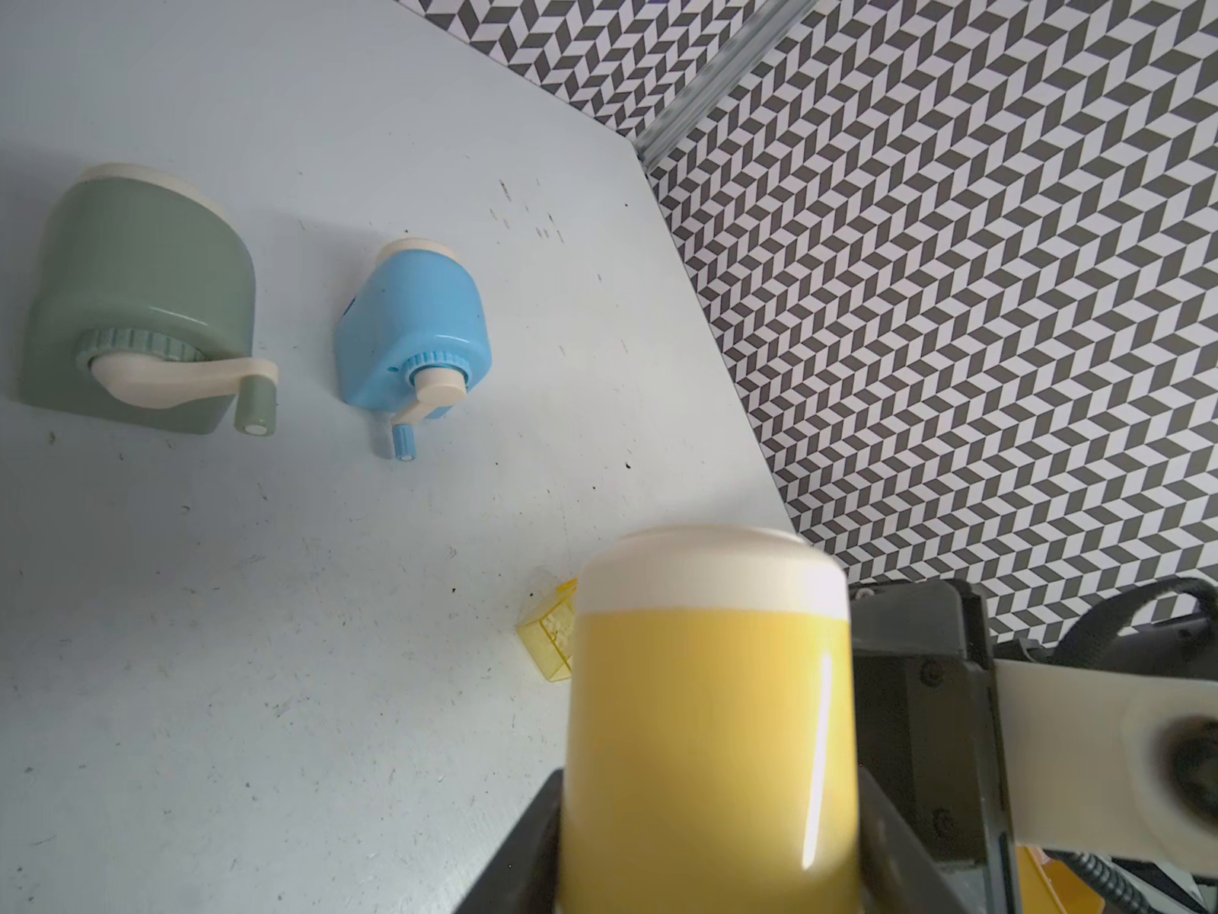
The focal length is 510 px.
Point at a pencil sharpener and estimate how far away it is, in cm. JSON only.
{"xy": [706, 713], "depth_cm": 7.2}
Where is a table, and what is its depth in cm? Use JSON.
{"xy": [224, 633], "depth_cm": 23.5}
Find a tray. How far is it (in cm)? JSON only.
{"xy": [548, 642], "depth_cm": 36.3}
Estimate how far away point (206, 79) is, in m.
0.319
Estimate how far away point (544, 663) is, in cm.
36.1
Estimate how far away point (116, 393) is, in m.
0.191
